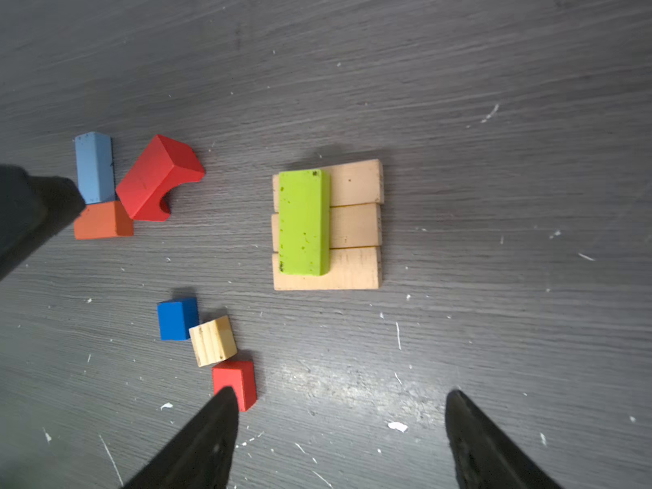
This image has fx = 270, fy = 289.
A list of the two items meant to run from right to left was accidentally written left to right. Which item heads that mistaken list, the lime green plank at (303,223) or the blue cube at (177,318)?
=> the blue cube
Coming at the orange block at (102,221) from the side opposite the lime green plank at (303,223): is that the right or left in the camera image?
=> left
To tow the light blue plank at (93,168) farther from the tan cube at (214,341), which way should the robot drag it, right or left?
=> left
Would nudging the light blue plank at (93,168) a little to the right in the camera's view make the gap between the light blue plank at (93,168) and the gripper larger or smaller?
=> smaller
